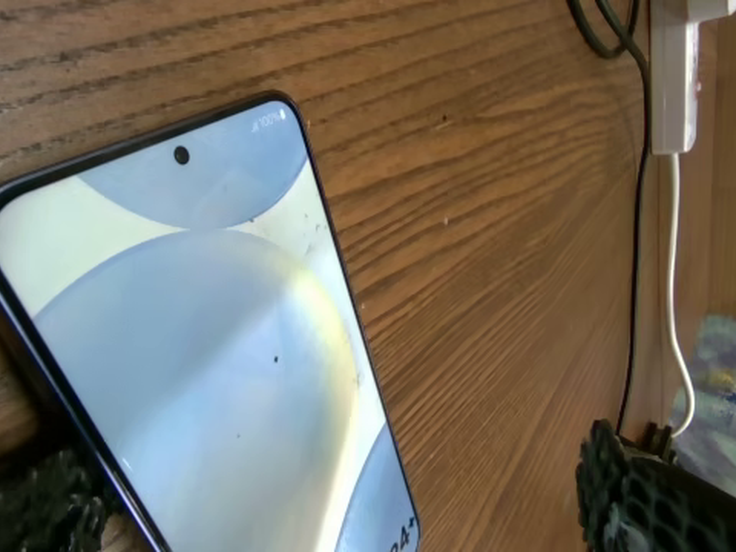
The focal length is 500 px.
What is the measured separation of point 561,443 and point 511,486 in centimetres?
7.2

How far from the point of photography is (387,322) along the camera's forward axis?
6.52 inches

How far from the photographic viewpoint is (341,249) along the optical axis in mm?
143

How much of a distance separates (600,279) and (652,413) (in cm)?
25.5

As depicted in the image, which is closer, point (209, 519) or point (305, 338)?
point (209, 519)

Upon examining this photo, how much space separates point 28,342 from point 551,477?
0.980 feet

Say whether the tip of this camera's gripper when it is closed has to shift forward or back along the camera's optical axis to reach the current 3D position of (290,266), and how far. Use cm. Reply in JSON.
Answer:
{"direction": "forward", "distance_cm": 3.1}

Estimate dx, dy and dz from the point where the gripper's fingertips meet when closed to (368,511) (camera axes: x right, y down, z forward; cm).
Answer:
(0.4, 4.3, 6.6)

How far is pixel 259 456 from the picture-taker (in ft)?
0.400

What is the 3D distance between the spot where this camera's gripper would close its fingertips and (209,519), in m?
0.042

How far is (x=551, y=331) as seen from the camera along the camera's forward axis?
283 mm

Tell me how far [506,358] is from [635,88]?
0.851ft

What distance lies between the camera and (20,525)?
0.070 m

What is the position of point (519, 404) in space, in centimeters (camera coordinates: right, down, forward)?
(7.7, 6.5, 25.5)

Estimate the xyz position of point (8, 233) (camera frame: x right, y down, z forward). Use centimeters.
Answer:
(-5.7, -0.7, 7.7)

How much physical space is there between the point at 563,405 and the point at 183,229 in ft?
0.906

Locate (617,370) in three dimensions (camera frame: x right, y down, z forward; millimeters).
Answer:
(196, 74, 397)

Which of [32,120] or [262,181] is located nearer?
[32,120]

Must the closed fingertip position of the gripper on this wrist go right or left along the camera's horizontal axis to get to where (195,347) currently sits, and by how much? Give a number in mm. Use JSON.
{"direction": "left", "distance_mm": 33}

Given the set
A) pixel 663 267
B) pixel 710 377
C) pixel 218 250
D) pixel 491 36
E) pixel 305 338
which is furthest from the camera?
pixel 710 377

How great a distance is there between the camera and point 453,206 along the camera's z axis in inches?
7.53

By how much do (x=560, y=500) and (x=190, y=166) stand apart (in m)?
0.314

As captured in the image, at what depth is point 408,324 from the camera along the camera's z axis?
175 mm

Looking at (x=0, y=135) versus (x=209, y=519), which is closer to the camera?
(x=0, y=135)

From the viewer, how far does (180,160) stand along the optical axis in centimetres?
9.9

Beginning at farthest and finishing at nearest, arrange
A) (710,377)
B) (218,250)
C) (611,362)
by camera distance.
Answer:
(710,377) > (611,362) > (218,250)

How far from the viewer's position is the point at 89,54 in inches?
3.52
